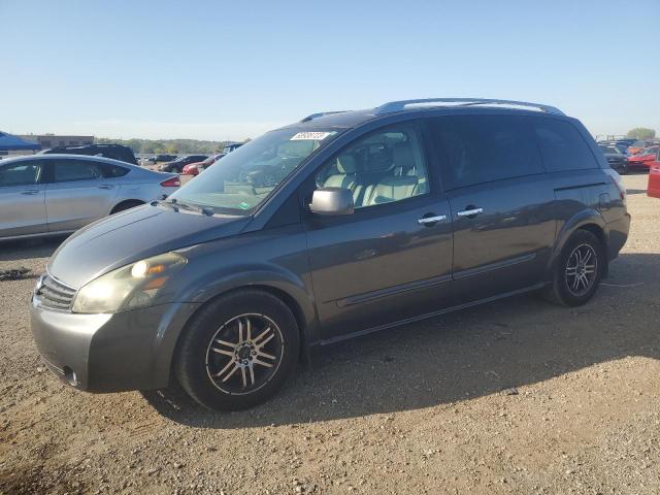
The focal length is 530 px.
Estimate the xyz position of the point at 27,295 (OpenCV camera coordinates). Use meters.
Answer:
(-3.33, 0.53, 5.81)

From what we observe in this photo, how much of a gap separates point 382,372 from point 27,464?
7.16 feet

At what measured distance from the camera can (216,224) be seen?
329 centimetres

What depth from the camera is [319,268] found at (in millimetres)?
3420

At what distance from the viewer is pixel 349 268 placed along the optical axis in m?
3.54

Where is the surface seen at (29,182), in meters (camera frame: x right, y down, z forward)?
(-4.74, -1.03, 8.33)

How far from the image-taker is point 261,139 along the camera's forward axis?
14.7 ft

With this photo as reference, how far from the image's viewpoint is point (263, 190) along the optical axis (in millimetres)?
3578

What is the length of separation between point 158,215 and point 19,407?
1.51 metres

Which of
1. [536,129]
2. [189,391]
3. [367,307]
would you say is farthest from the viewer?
[536,129]

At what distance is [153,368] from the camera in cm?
299

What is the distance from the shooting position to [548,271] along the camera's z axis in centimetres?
470

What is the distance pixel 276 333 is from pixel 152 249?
0.91 metres

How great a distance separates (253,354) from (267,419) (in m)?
0.40

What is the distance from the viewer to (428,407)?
3.25 meters

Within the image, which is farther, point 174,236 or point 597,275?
point 597,275

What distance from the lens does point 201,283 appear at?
9.91 feet

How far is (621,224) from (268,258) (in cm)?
381

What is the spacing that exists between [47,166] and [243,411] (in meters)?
6.93

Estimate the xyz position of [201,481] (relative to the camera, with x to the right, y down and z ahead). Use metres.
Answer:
(-0.64, 1.16, 2.62)

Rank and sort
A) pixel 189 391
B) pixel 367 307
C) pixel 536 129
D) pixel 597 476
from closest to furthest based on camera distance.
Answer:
1. pixel 597 476
2. pixel 189 391
3. pixel 367 307
4. pixel 536 129

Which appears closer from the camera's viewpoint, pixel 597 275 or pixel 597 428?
pixel 597 428

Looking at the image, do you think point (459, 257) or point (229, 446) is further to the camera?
point (459, 257)
